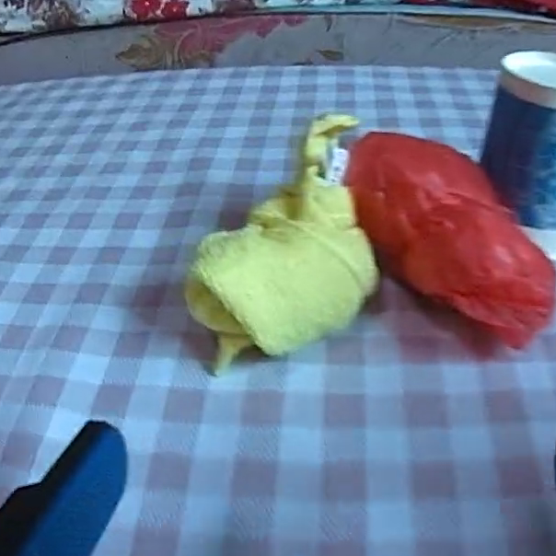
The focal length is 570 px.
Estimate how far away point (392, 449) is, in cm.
18.4
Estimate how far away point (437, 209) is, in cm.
20.3
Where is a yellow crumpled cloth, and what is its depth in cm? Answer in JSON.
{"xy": [284, 270], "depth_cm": 19.2}
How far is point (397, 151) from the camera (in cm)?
21.5
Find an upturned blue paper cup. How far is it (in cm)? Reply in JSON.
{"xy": [551, 150], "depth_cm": 22.8}
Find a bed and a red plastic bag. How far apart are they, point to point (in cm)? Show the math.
Bed: at (445, 3), depth ≈ 48.9 cm
Red plastic bag: at (450, 233), depth ≈ 19.7 cm
Difference across the image ≈ 25.3 cm
Depth difference = 48.9 - 19.7 = 29.2 cm
Straight-line distance = √(difference across the image² + depth difference²) = √(25.3² + 29.2²) = 38.6 cm
